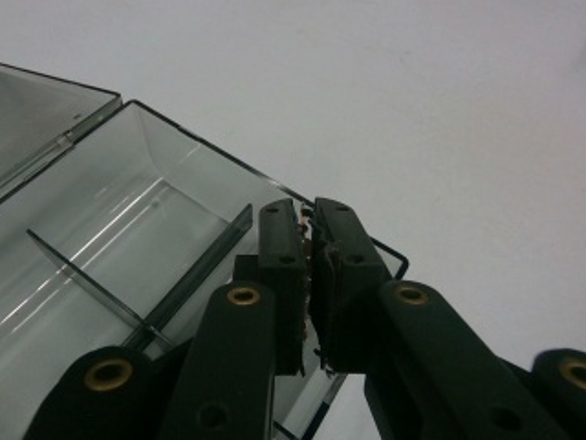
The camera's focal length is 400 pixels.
> Find the depth of point 105,176. Use cm.
17.3
> Depth estimate for point 449,52, please. Use cm.
27.2
> I'm wondering how far point 511,189 is from point 482,323. Use cm.
8.0
> At what distance from the camera does point 533,101 appear (cm)?
25.4
> How far off is point 511,189 from whoever took this picture (cm)?
21.3
> Estimate the camera's range to point 215,259. Use cm.
16.5
> Taking point 482,323 as the closer one, how much farther is point 66,83 (cm)?
4.1
